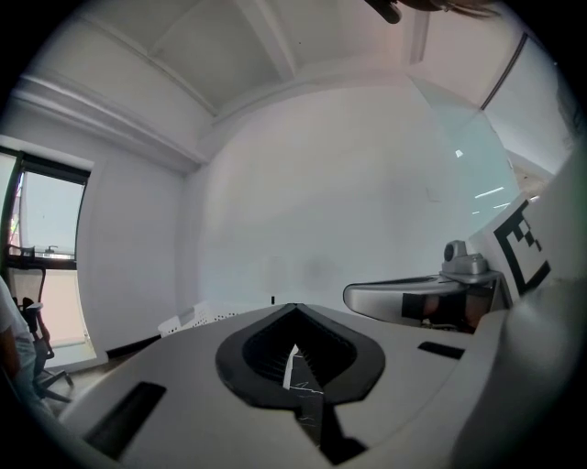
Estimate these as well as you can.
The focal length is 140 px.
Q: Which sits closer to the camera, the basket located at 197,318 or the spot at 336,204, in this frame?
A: basket located at 197,318
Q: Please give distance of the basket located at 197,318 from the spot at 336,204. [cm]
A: 84.7
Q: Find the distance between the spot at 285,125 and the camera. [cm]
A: 95.1
